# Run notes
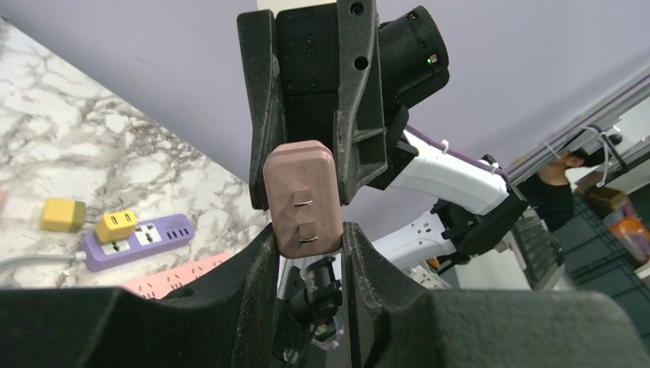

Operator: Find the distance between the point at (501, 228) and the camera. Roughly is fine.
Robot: 0.47 m
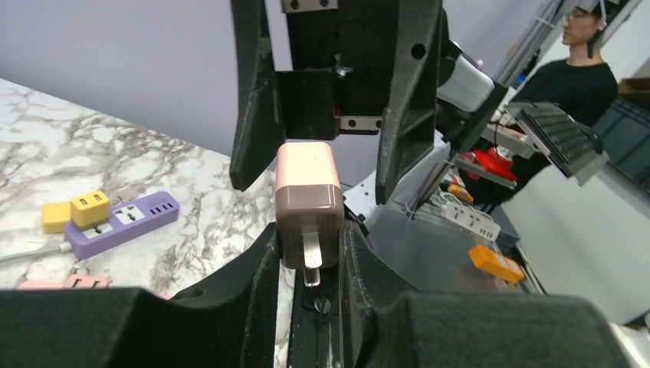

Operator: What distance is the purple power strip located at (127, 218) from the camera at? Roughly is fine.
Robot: 0.50 m
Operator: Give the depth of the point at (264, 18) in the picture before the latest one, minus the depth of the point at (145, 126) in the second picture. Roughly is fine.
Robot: -0.60 m
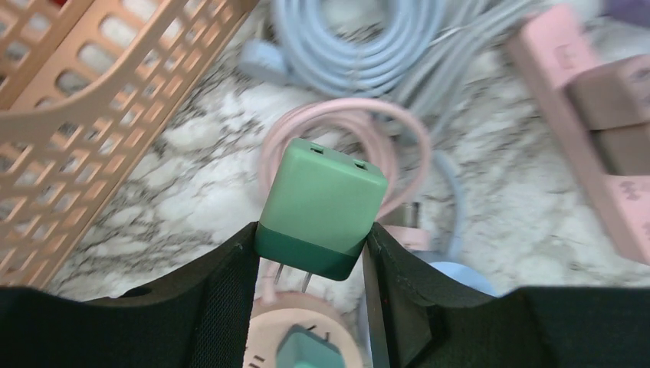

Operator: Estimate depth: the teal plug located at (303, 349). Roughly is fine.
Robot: 0.20 m
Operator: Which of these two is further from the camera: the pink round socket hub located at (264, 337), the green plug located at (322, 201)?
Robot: the pink round socket hub
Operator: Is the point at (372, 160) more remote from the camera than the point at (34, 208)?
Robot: yes
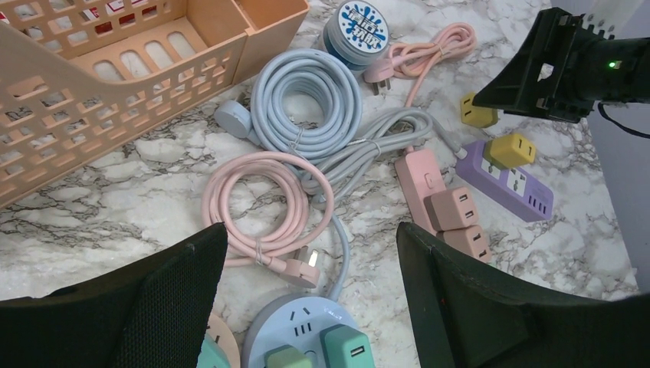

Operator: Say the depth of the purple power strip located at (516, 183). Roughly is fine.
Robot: 0.45 m
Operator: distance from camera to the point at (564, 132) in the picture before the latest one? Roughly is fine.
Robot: 0.27 m
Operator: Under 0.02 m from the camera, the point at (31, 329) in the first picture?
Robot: no
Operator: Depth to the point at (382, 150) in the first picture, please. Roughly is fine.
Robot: 0.21 m
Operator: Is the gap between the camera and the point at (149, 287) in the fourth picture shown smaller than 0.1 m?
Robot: yes
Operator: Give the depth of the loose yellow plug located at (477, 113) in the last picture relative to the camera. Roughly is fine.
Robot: 0.46 m
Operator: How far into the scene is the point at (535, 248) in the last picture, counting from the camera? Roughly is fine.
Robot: 0.49 m
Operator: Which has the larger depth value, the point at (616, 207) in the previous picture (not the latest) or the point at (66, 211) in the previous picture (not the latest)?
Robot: the point at (616, 207) in the previous picture (not the latest)
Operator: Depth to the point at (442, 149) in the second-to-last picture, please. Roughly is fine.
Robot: 0.27 m
